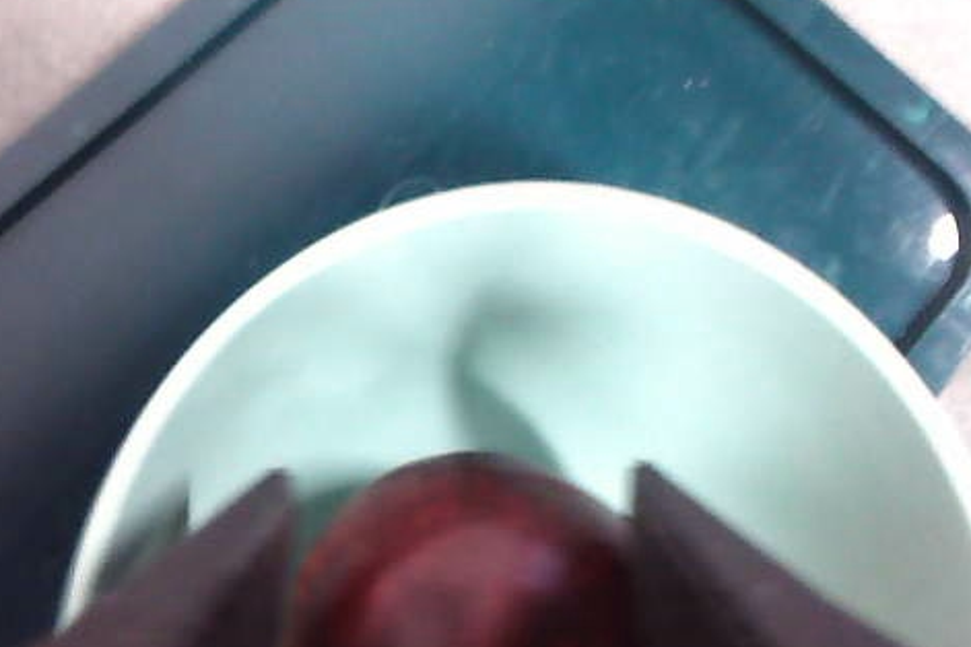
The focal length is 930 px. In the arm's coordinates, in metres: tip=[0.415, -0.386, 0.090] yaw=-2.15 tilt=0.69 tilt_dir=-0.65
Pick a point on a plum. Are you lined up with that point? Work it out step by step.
Plum: at (469, 617)
Going straight down, the gripper lands at: (470, 491)
Error right in the picture ≈ -0.001 m
Error up in the picture ≈ -0.015 m
Picture right, in the arm's axes = (cos(yaw), sin(yaw)) = (cos(-2.15), sin(-2.15)) = (-0.547, -0.837)
Picture up, in the arm's axes = (-sin(yaw), cos(yaw)) = (0.837, -0.547)
Move = error right × picture right + error up × picture up = -0.001 × (-0.547, -0.837) + (-0.015) × (0.837, -0.547) = (-0.012, 0.009) m
New position = tip + move = (0.415, -0.386) + (-0.012, 0.009) = (0.403, -0.377) m
Distance to move = √((-0.012)² + 0.009²) = 0.015 m
Lined up (within 0.02 m)? 0.015 < 0.02, so yes
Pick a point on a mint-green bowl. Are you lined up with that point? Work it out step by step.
Mint-green bowl: at (716, 351)
Going straight down, the gripper lands at: (470, 491)
Error right in the picture ≈ 0.038 m
Error up in the picture ≈ 0.021 m
Picture right, in the arm's axes = (cos(yaw), sin(yaw)) = (cos(-2.15), sin(-2.15)) = (-0.547, -0.837)
Picture up, in the arm's axes = (-sin(yaw), cos(yaw)) = (0.837, -0.547)
Move = error right × picture right + error up × picture up = 0.038 × (-0.547, -0.837) + 0.021 × (0.837, -0.547) = (-0.003, -0.043) m
New position = tip + move = (0.415, -0.386) + (-0.003, -0.043) = (0.412, -0.429) m
Distance to move = √((-0.003)² + (-0.043)²) = 0.043 m
Lined up (within 0.02 m)? 0.043 ≥ 0.02, so no
